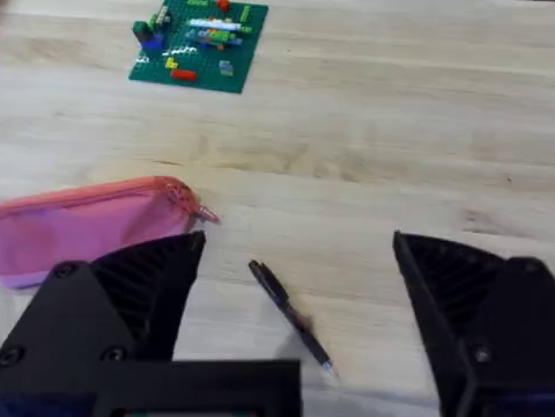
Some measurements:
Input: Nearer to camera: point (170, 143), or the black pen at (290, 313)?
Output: The black pen at (290, 313).
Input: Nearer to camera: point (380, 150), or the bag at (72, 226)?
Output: The bag at (72, 226).
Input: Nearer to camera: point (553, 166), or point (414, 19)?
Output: Point (553, 166).
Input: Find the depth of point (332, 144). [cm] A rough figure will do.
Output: About 51 cm.
